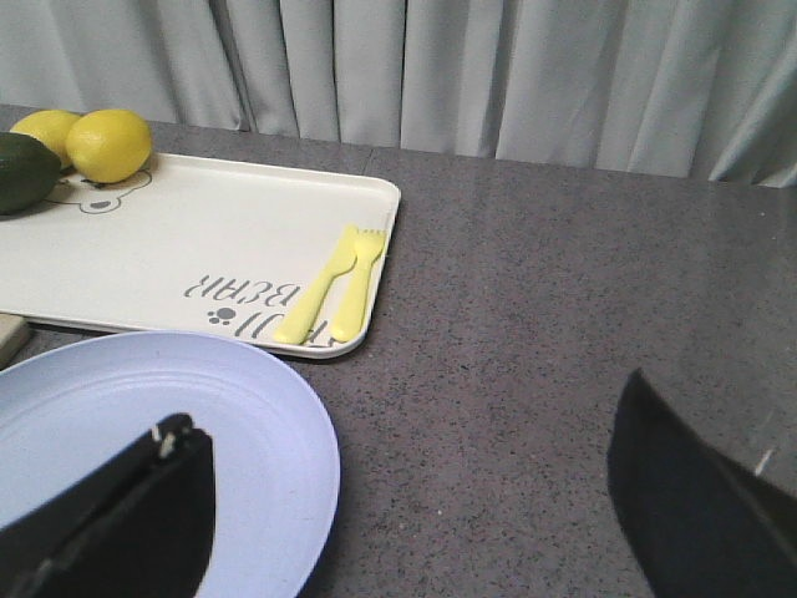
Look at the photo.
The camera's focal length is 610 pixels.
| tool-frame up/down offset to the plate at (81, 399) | 12 cm down |
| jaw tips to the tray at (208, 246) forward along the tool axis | 40 cm |
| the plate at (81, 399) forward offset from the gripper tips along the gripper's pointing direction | 22 cm |
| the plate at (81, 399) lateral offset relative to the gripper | 19 cm to the left |
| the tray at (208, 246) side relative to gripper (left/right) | Left |
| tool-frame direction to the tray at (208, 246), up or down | Down |
